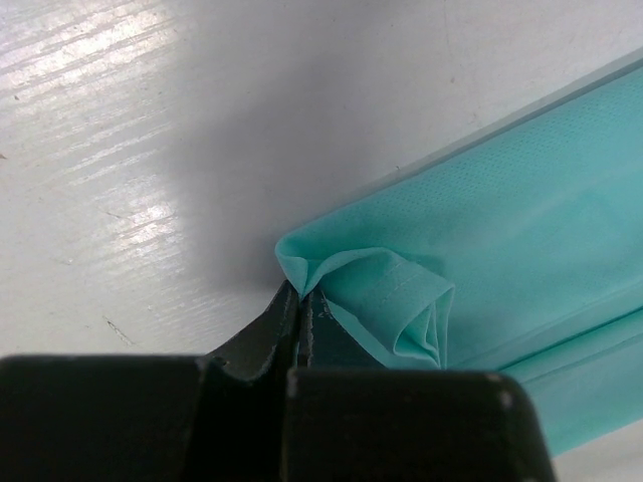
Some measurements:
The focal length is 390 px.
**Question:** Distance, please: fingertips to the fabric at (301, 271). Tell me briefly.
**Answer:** Straight-line range from the fingertips to the fabric at (301, 271): 1.4 cm.

